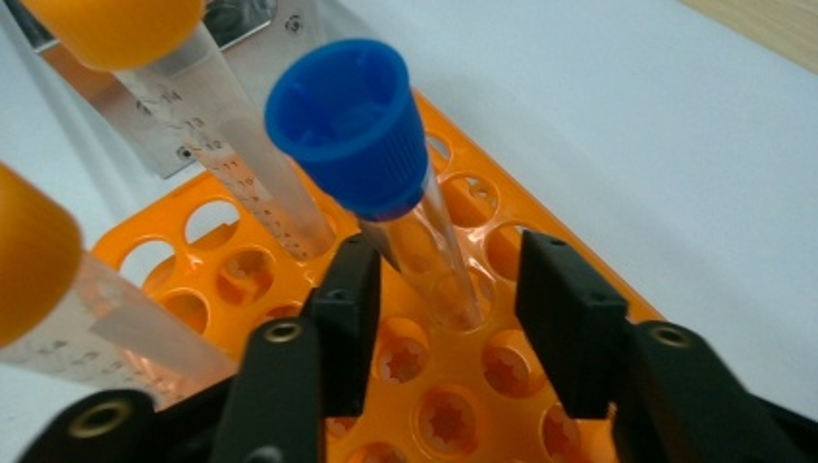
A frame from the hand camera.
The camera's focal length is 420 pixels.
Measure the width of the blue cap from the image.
2.0 centimetres.
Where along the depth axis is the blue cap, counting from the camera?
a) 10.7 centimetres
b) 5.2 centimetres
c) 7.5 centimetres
b)
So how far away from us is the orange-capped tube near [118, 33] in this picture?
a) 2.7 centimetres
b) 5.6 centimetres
b)
